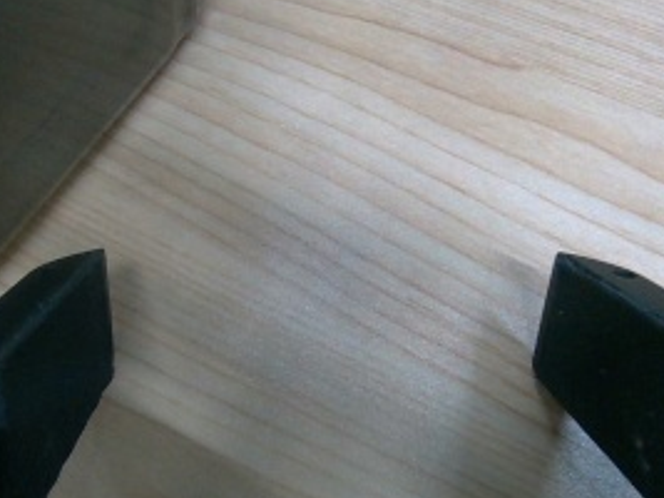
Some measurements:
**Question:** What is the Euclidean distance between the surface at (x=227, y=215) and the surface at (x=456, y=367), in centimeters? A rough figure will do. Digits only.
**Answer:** 6

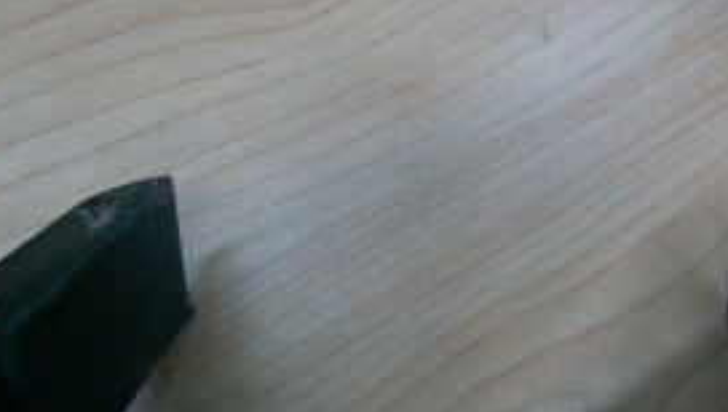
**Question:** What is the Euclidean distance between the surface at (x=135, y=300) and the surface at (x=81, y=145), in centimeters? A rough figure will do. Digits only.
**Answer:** 5

